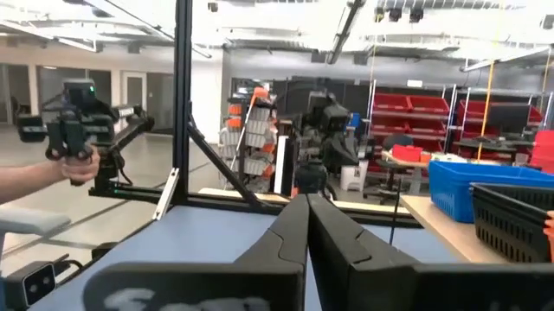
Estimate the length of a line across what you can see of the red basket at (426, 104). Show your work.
True size: about 49.1 cm
Edges: (411, 103), (448, 106)
Size in the image = sqrt((448 - 411)^2 + (106 - 103)^2) = 37 px
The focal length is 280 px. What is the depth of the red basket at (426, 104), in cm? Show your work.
Distance from the camera = focal length * true size / size in the image = 280 * 49.1 / 37 = 371.6 cm
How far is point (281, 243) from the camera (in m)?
0.066
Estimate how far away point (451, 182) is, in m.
0.387
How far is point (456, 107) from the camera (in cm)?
392.2
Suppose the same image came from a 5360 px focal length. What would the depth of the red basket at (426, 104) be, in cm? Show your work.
Distance from the camera = focal length * true size / size in the image = 5360 * 49.1 / 37 = 7112.9 cm
